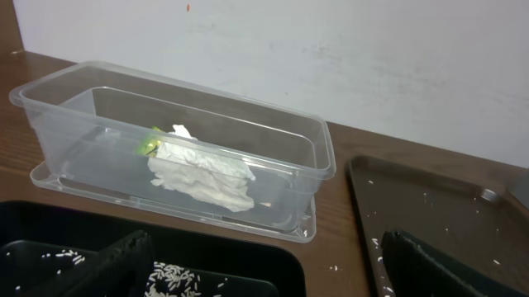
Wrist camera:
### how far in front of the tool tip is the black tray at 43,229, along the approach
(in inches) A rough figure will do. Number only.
4

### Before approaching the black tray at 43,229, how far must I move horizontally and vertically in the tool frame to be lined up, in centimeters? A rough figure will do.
20 to the left, 10 down

